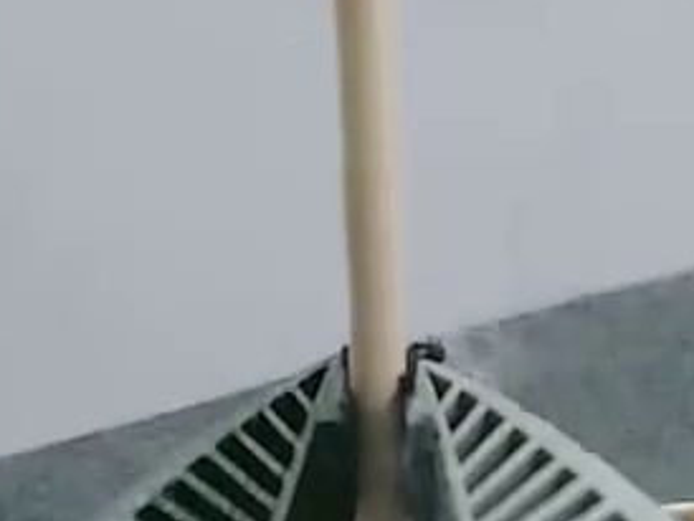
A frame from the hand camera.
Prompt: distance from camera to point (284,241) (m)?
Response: 0.461 metres

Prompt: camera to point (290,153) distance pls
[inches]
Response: 17.3 inches

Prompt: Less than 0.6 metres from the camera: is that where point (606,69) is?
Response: Yes

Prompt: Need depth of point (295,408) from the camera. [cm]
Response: 12.4 centimetres

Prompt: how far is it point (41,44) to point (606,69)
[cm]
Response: 24.8 centimetres

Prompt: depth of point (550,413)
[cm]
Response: 49.3 centimetres

